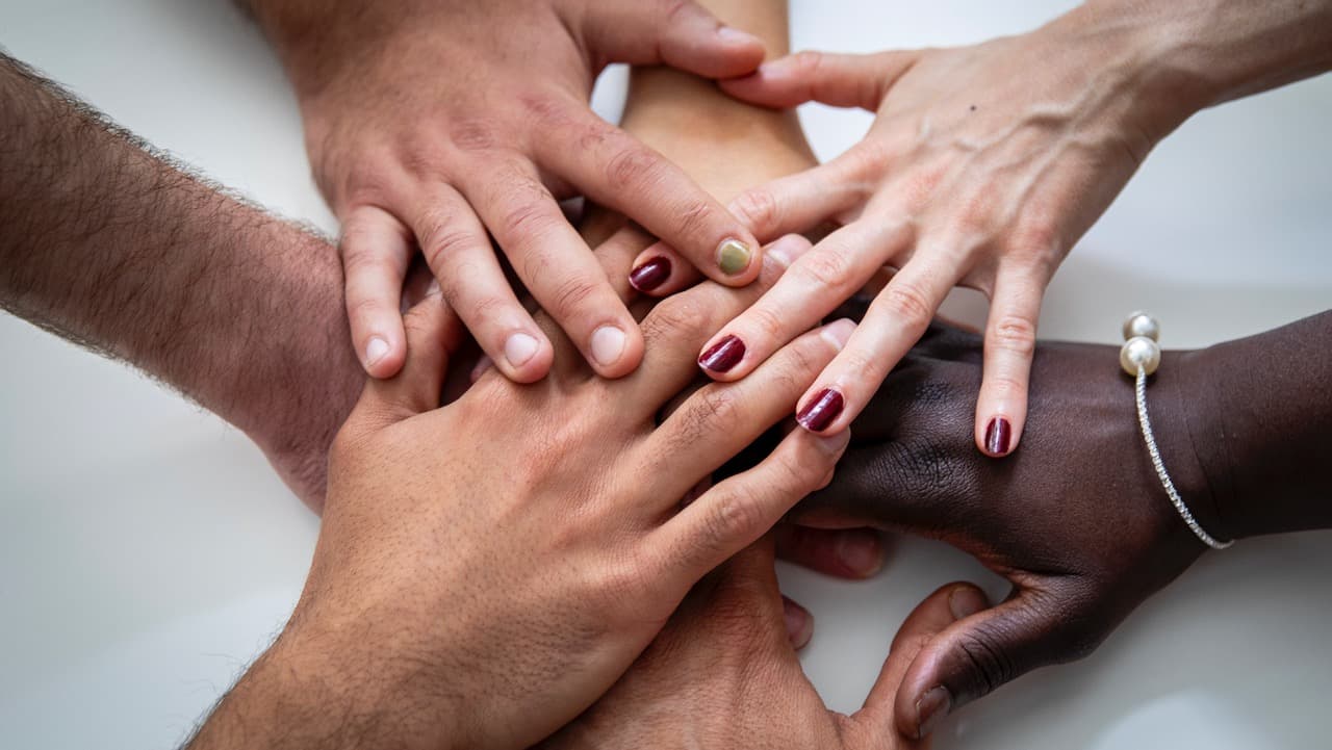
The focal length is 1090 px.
Between the surface at (1261, 254) and the pearl bracelet near (1141, 368), the one that comes first in depth is the pearl bracelet near (1141, 368).
Between the surface at (820, 140) and the surface at (1055, 153), the more distant from the lens is the surface at (820, 140).
From the viewpoint of this photo, the surface at (223, 62) is 38.5 cm away.
From the pearl bracelet near (1141, 368) to the surface at (223, 62) it is 31.6 cm.
The distance from the surface at (1261, 254) to the surface at (820, 140) is 14.1 cm.
